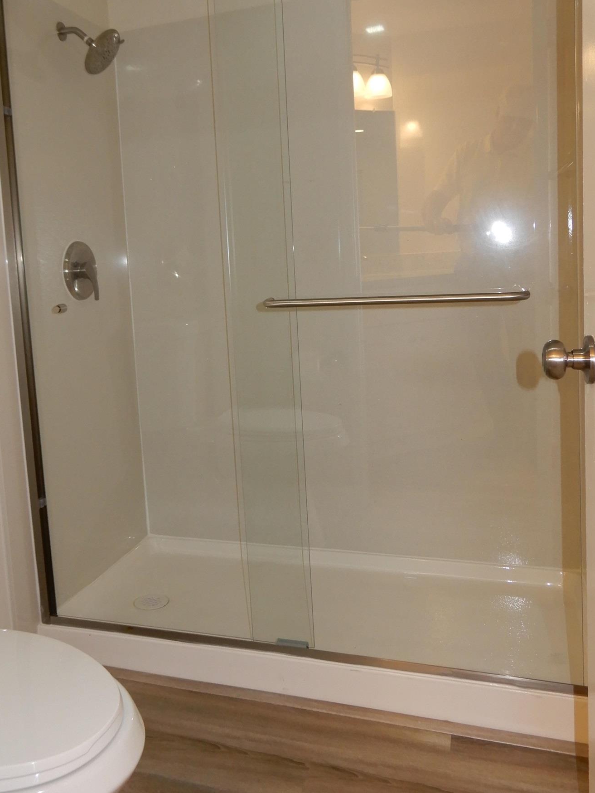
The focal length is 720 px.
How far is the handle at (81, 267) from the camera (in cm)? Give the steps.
Edges: (77, 241), (83, 301)
Physical size ≈ 18.7 cm
Size in pixels = √((83 − 77)² + (301 − 241)²) = 60 px
Distance from the camera = focal length × physical size / size in pixels = 720 × 18.7 / 60 = 224.4 cm
